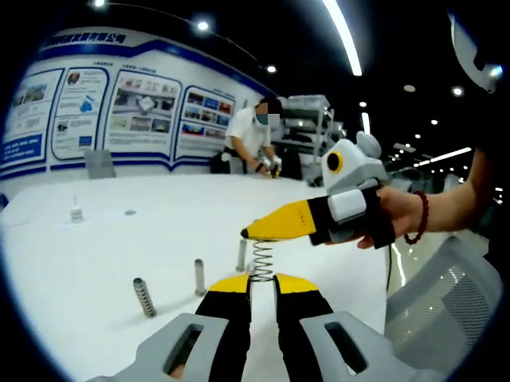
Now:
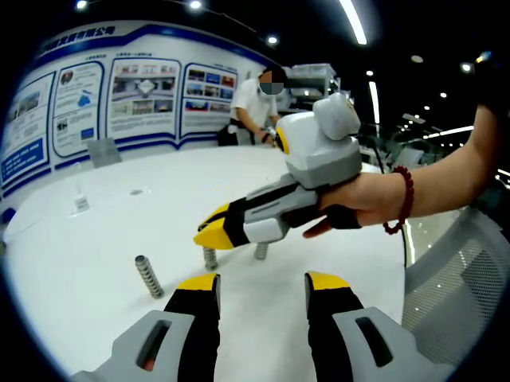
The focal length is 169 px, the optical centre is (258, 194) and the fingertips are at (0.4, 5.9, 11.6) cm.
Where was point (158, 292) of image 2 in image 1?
[151, 312]
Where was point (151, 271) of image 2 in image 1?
[146, 293]
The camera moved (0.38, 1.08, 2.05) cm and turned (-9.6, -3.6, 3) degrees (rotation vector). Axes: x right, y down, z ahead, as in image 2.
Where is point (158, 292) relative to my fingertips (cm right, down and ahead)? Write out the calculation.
Same point in image 1: (151, 312)
Lens distortion: too large to triangulate
Estimated depth ≈ 14.0 cm
Right of the camera ≈ -11.2 cm
Down from the camera ≈ 10.9 cm
From the fingertips = (right, down, depth) - fingertips = (-11.2, 10.9, 14.0) - (0.4, 5.9, 11.6) = (-11.6, 5.0, 2.4) cm
Between the fingers? no
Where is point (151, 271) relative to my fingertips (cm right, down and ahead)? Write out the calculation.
Same point in image 1: (146, 293)
Lens distortion: too large to triangulate
Estimated depth ≈ 13.2 cm
Right of the camera ≈ -10.9 cm
Down from the camera ≈ 7.8 cm
From the fingertips = (right, down, depth) - fingertips = (-10.9, 7.8, 13.2) - (0.4, 5.9, 11.6) = (-11.3, 1.9, 1.6) cm
Between the fingers? no
